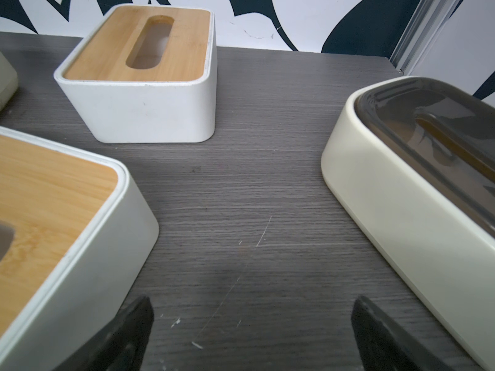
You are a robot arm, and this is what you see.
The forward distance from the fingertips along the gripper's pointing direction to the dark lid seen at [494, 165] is 60 mm.
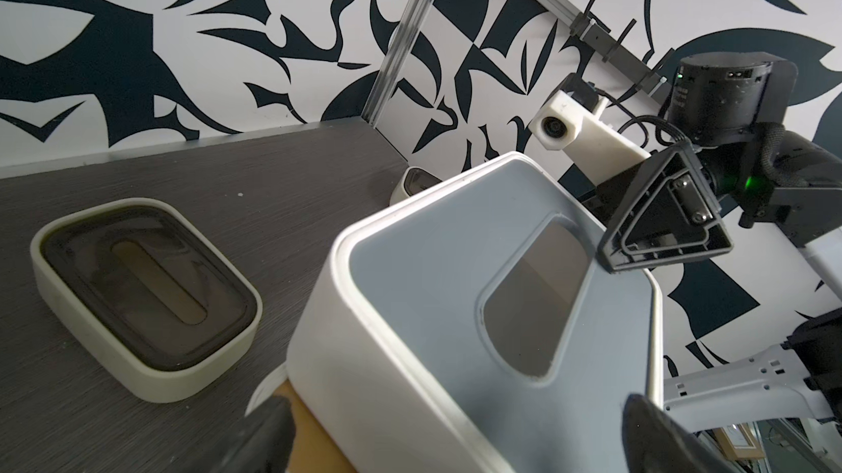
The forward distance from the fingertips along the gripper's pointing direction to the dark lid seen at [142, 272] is 222 mm.
